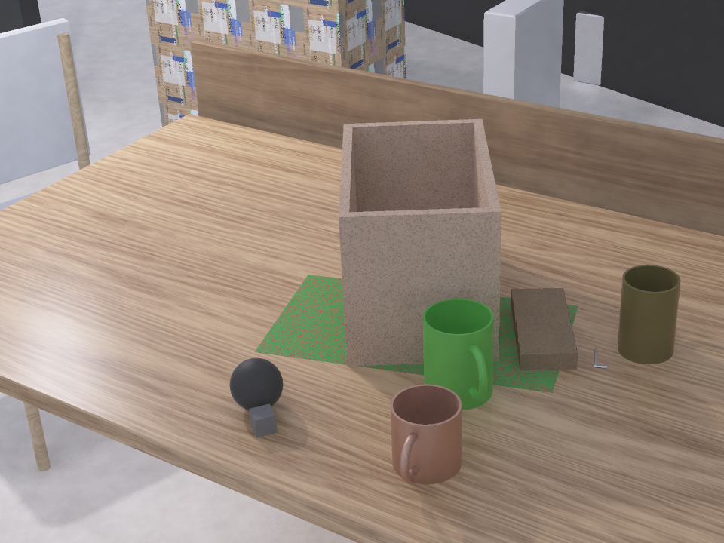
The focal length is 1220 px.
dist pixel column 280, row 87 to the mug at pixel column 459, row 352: 99 centimeters.
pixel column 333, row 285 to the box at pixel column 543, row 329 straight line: 34 centimeters.
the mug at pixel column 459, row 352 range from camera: 147 centimeters.
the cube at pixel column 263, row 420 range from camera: 147 centimeters.
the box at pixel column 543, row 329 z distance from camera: 162 centimeters.
